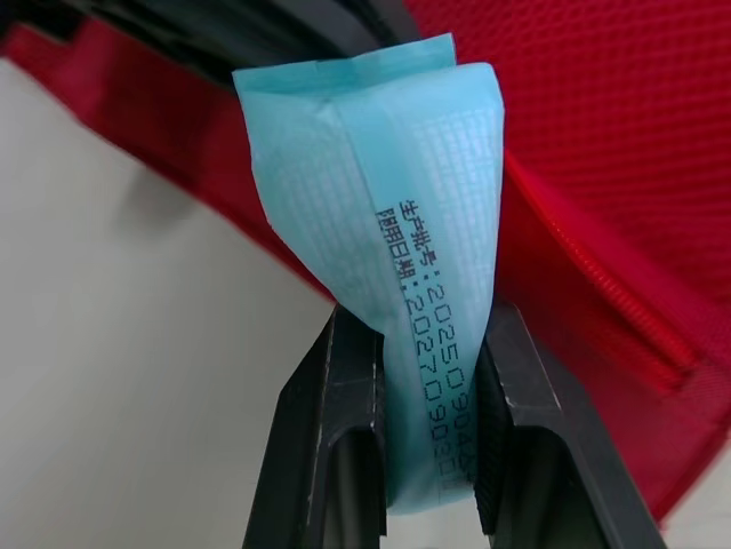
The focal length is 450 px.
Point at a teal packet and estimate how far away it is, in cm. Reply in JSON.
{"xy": [377, 148], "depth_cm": 6.1}
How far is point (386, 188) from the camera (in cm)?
6.1
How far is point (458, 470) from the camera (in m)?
0.068
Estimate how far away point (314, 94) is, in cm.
6.5
